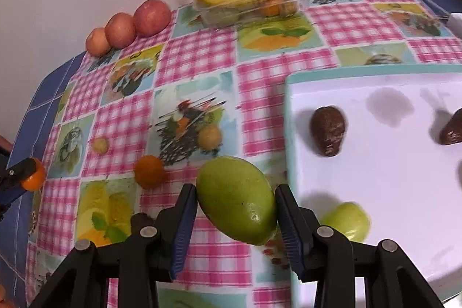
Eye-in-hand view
Operator: Could you tell me whether the green mango would fit into a gap 100 millimeters wide? Reply YES or NO.
Robot: YES
Operator: Estimate how far from the lens the green mango is. No need to be exact.
Robot: 96 millimeters
